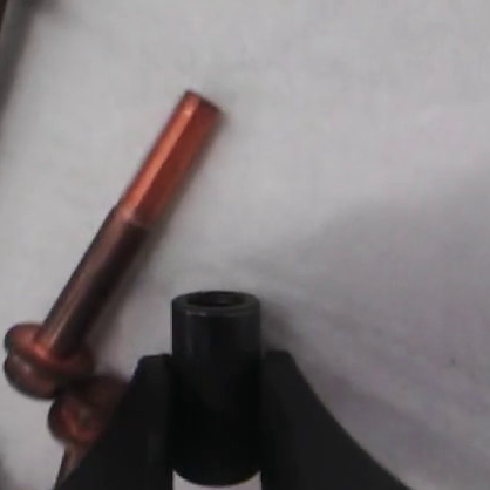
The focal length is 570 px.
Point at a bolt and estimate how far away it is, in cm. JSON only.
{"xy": [134, 212], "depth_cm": 11.6}
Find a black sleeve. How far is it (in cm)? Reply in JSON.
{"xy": [213, 324], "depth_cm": 10.3}
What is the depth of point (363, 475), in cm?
7.4
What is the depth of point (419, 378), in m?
0.121
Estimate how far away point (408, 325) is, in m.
0.119
